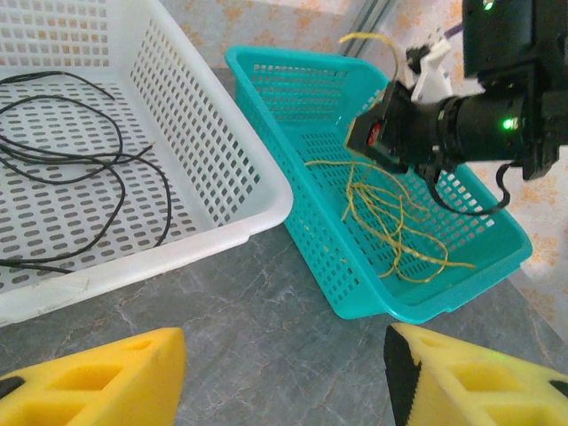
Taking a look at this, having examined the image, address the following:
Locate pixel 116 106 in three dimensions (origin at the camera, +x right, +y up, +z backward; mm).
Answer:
(-192, 126, -409)

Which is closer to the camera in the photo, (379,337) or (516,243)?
(379,337)

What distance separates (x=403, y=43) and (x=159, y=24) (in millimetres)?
439

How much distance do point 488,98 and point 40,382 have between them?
306 mm

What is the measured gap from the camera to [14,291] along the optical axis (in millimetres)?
171

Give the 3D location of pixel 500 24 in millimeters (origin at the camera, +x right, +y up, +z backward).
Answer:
(153, 132, -240)

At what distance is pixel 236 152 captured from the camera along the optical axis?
321 millimetres

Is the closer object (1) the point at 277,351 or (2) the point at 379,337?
(1) the point at 277,351

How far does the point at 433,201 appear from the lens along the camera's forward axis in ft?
1.56

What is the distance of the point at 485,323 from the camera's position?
1.447ft

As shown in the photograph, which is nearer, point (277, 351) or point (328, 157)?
point (277, 351)

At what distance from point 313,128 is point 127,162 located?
0.957 ft

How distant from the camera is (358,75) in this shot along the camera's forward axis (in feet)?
1.69

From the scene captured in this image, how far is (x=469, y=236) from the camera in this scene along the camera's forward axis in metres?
0.45

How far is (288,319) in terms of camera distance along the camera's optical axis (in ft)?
1.11

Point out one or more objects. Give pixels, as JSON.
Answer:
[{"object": "yellow cables", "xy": [390, 222]}, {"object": "black cables", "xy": [80, 160]}]

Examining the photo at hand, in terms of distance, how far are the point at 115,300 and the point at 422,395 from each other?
27.6 cm

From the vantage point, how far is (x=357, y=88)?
521 mm
